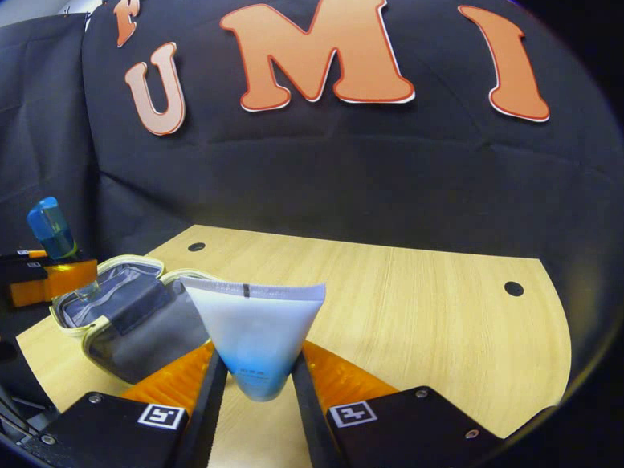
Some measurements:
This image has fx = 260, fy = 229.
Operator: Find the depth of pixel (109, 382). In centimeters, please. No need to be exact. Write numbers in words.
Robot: Twenty-six centimetres.
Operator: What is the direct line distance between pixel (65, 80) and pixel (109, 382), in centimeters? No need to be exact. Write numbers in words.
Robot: One hundred eleven centimetres.
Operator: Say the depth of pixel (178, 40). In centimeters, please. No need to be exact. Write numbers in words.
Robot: Forty centimetres.
